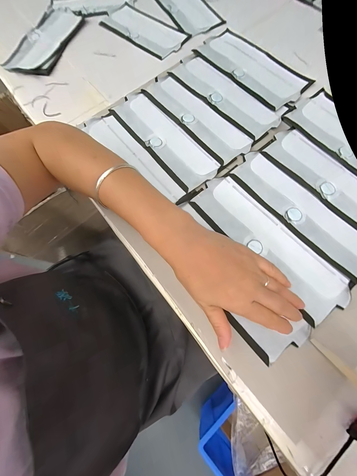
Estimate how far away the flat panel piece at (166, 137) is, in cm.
32.8
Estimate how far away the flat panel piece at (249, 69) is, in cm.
36.3
